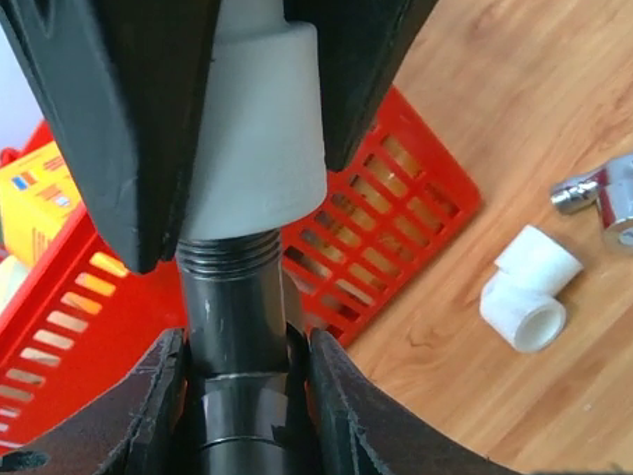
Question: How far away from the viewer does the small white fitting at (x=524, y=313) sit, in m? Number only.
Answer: 0.317

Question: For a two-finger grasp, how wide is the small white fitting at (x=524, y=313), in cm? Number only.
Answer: 4.8

